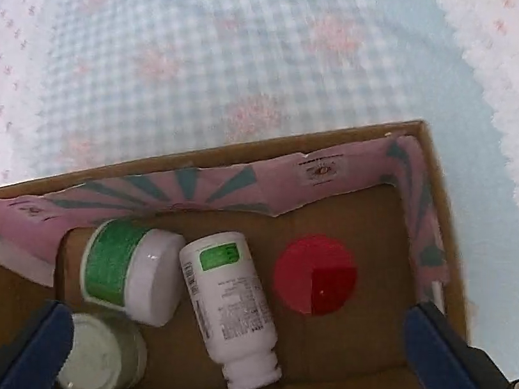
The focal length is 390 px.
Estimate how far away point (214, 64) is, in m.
0.342
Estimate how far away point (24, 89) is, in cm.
40.8
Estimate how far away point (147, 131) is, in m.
0.345
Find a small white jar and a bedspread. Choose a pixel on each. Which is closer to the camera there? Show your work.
Small white jar: pixel (232, 310), depth ≈ 24.5 cm
Bedspread: pixel (498, 13), depth ≈ 28.2 cm
Depths: 24.5 < 28.2
Closer: small white jar
